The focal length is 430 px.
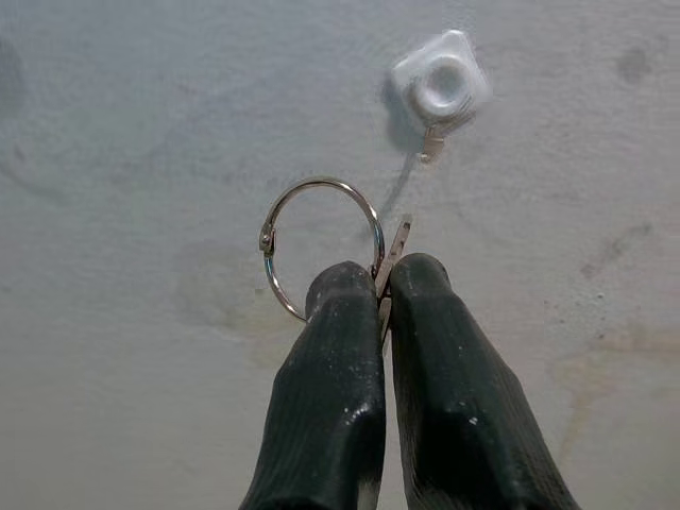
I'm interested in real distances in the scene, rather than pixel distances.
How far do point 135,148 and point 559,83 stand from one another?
21.1 cm

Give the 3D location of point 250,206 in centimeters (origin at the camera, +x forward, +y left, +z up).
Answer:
(22.6, 4.8, 2.4)

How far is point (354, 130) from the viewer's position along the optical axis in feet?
0.681

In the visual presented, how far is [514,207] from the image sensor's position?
22.9 cm

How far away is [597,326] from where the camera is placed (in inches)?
10.44

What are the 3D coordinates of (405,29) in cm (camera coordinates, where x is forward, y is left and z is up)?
(19.0, -2.9, 10.0)

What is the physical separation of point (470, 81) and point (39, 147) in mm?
214

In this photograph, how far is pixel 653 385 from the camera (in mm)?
289

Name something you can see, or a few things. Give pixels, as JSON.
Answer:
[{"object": "round wire ring", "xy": [320, 248]}, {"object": "keys", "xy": [392, 250]}]

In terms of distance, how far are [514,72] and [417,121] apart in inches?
1.96

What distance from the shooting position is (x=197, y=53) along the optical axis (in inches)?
7.51

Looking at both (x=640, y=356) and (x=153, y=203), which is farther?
(x=640, y=356)

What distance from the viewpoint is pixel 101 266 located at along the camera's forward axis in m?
0.236

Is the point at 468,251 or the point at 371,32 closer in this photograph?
the point at 371,32

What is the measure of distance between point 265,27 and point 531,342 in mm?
233

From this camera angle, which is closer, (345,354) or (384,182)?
(345,354)

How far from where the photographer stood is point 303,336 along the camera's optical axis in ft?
0.230

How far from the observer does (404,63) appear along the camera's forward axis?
19.5 cm
